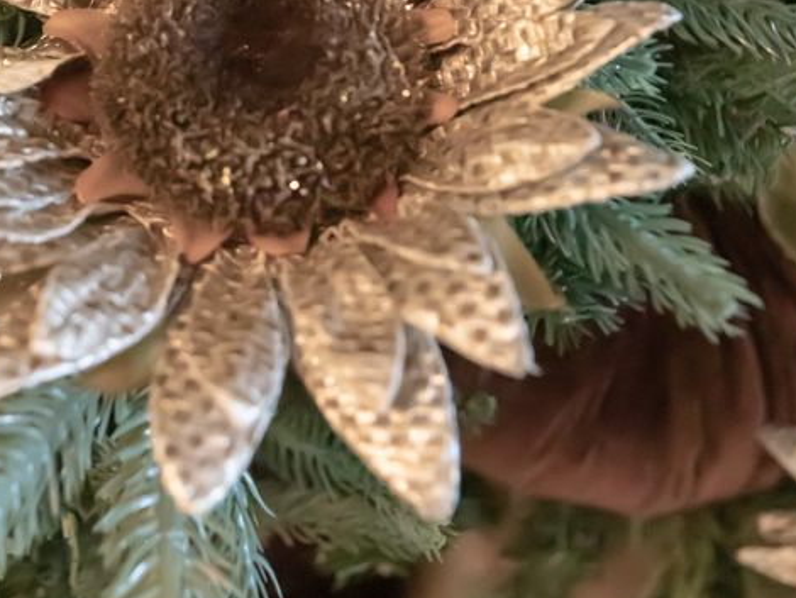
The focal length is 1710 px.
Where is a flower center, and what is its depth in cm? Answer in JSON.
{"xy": [266, 77], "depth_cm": 31.2}
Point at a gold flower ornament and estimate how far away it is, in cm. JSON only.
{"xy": [256, 94], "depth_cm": 30.8}
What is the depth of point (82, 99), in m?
0.318
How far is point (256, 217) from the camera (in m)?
0.301
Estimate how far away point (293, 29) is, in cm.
31.4
